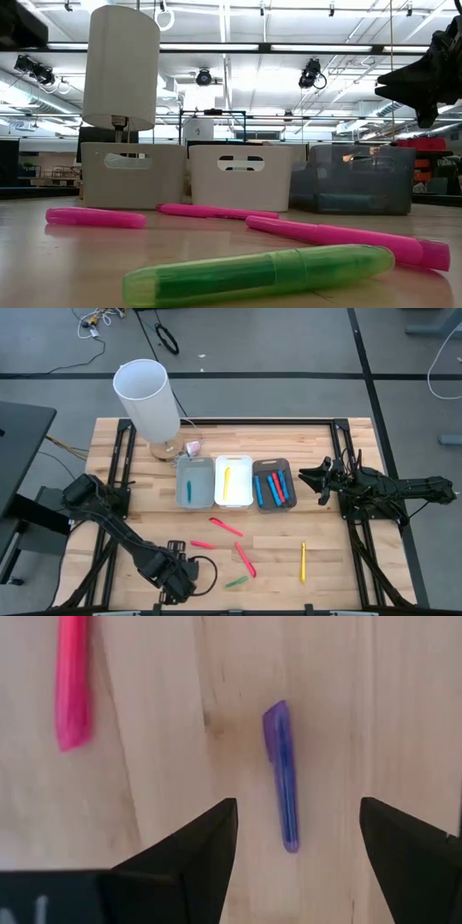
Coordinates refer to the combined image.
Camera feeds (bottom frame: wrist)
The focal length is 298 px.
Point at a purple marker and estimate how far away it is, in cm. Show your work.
Pixel: (282, 773)
Edge pixels: (274, 704), (291, 851)
Apparent size = √((291 − 274)² + (851 − 704)²) = 148 px
Physical size ≈ 8.9 cm
Distance from the camera = focal length × physical size / apparent size = 298 × 8.9 / 148 = 17.9 cm
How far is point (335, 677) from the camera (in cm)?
16.1
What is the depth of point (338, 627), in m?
0.155
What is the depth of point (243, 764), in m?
0.170
